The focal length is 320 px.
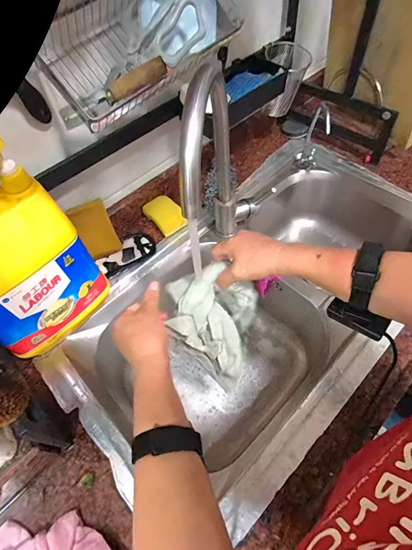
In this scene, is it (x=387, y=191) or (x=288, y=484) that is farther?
(x=387, y=191)

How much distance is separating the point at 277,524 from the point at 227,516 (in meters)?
0.06

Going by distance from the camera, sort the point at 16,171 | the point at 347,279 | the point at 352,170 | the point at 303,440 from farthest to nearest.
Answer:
the point at 352,170 > the point at 303,440 > the point at 16,171 > the point at 347,279

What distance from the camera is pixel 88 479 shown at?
0.44 meters

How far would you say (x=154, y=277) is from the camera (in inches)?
25.25

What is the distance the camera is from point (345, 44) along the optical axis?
25.83 inches

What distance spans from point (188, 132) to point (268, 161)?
525 mm

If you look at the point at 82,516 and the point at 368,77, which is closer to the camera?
the point at 82,516

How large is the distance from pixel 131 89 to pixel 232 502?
22.00 inches

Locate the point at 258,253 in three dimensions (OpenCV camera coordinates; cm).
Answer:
(6.7, -2.7, 40.3)

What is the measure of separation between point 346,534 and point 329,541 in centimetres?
1.2

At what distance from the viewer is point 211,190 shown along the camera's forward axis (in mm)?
693

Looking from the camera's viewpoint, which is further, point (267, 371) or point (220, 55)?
point (267, 371)

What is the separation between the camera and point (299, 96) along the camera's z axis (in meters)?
0.92

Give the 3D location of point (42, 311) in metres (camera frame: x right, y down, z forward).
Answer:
(-0.248, 0.056, 0.482)

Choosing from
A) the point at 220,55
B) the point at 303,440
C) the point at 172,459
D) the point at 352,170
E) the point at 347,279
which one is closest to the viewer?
the point at 172,459

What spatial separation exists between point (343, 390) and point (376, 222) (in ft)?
1.54

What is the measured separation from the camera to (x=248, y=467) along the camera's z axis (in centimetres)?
43.7

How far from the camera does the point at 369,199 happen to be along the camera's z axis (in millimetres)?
754

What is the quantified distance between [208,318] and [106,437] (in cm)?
23.1

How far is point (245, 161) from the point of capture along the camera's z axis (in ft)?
2.58

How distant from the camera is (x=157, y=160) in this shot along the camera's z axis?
66.5 centimetres

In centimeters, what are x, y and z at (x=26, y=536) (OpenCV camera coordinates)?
(-23.1, 33.5, 40.8)
